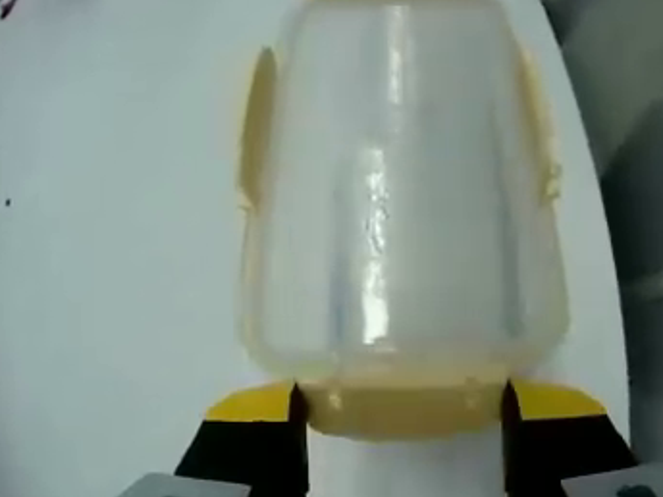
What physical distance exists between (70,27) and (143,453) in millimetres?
578

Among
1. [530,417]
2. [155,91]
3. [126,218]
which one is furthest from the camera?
[155,91]

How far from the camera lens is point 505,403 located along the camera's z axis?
96 mm

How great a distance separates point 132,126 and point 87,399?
0.252m

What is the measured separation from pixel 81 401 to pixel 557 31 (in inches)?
21.26

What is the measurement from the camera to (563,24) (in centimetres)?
28.8

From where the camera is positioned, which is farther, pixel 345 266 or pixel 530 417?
pixel 345 266

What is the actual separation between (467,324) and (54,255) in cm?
36.9

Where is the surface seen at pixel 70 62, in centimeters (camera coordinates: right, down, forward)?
(-36.7, -22.8, 43.0)

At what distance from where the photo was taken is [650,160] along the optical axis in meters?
0.218

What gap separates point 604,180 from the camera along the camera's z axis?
25.6 cm

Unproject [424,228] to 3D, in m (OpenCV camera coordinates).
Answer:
(0.042, -0.009, 0.184)

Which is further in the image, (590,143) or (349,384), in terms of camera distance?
(590,143)

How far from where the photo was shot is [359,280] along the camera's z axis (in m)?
0.186

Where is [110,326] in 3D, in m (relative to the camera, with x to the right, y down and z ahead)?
(-0.182, 0.068, 0.297)

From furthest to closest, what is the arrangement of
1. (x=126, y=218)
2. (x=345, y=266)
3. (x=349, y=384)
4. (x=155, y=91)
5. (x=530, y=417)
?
1. (x=155, y=91)
2. (x=126, y=218)
3. (x=345, y=266)
4. (x=349, y=384)
5. (x=530, y=417)

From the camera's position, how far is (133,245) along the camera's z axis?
0.312 meters

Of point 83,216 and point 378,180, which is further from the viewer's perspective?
point 83,216

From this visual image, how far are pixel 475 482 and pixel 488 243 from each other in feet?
0.496

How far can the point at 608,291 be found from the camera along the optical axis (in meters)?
0.218

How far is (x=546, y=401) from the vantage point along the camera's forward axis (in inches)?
3.37

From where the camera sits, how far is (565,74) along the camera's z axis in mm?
265

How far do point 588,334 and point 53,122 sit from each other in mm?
569
